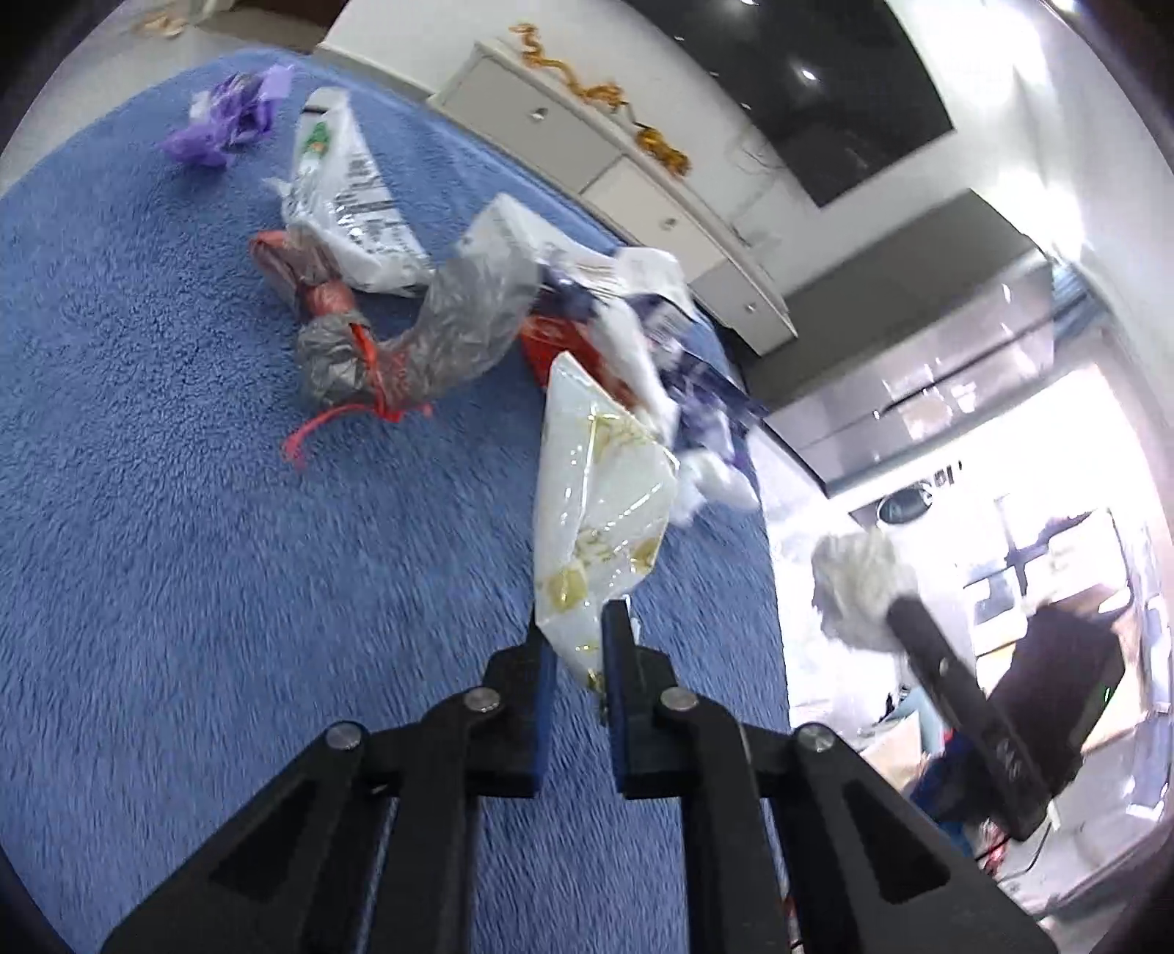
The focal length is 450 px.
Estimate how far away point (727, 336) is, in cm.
217.7
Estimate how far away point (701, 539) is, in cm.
29.8
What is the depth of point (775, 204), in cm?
156.7
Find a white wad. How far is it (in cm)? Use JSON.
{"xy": [605, 475], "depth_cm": 11.5}
